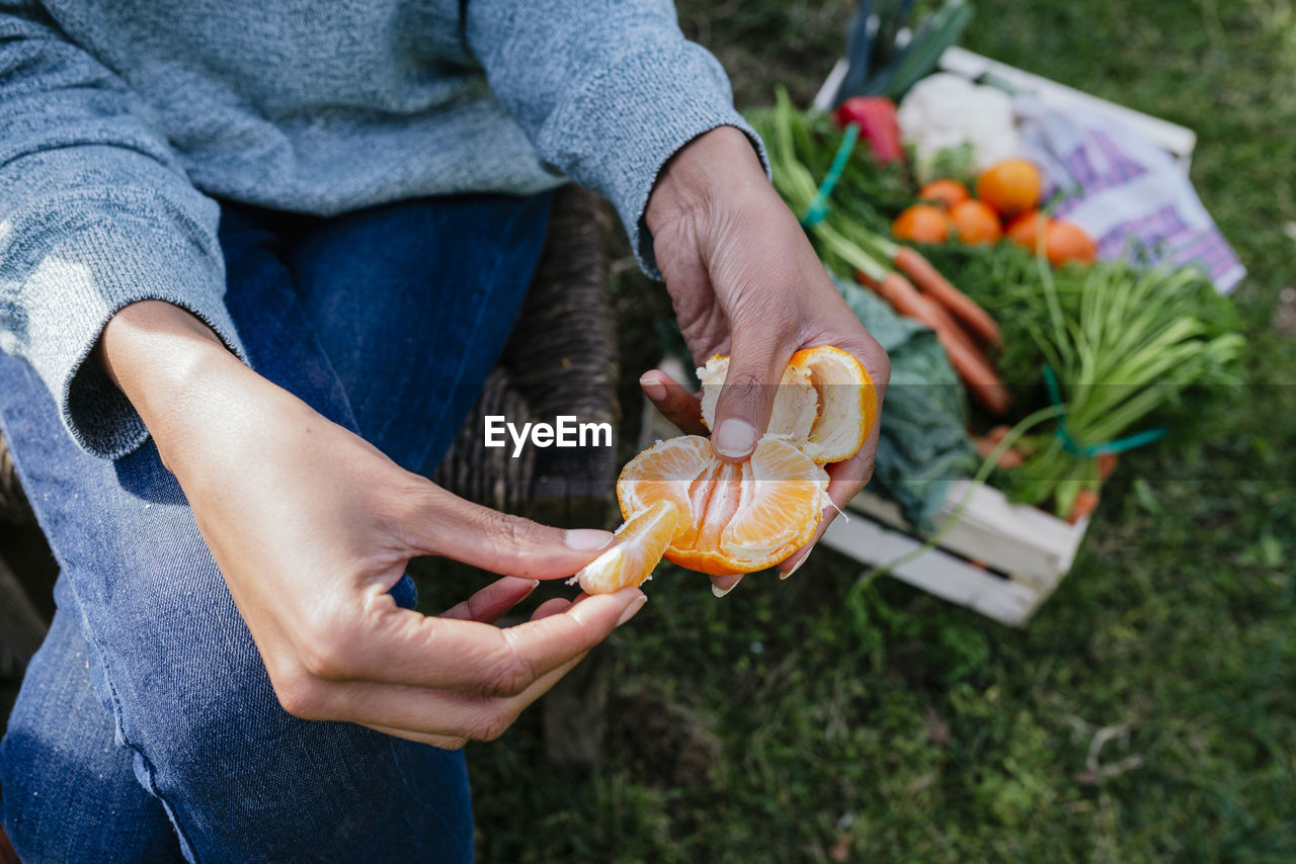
**Tell me which of the wooden crate at (989, 527) and the bunch of carrots at (885, 264) sits nearer to the lens.**
wooden crate

